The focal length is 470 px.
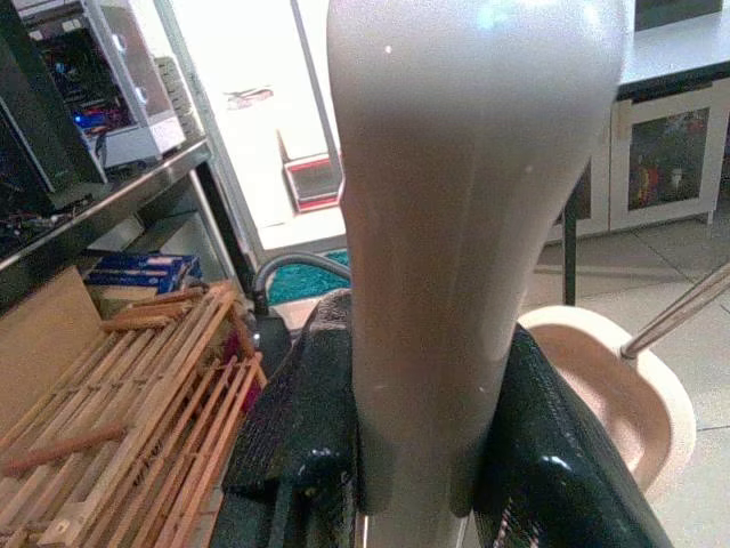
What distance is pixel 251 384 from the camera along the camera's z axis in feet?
3.549

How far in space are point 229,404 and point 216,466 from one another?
150mm

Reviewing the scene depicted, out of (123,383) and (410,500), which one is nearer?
(410,500)

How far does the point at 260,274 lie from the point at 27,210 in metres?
0.506

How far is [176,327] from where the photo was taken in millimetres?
951

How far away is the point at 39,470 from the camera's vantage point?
683 mm

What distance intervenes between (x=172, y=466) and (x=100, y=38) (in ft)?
3.564

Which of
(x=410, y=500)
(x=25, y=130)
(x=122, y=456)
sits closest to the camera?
(x=410, y=500)

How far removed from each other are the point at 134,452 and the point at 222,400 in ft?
1.167

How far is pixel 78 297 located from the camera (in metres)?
0.993

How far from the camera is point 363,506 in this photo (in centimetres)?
7.3

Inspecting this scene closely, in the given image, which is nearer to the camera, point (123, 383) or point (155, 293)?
point (123, 383)

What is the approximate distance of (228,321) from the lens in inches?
41.75

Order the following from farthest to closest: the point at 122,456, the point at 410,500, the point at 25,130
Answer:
the point at 25,130
the point at 122,456
the point at 410,500

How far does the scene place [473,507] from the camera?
7.5cm

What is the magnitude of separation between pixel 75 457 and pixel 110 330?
0.373m

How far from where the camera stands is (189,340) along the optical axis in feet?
2.873

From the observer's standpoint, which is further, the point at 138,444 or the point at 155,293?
the point at 155,293

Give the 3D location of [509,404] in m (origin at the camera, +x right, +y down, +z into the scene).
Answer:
(0.020, 0.018, 0.066)

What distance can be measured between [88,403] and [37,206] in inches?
17.85

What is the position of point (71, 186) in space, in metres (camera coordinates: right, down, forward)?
(-0.657, -0.192, 1.027)

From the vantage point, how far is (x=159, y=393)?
76.4 centimetres

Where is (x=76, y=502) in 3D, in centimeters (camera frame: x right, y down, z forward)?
(-38.5, 30.3, 61.5)
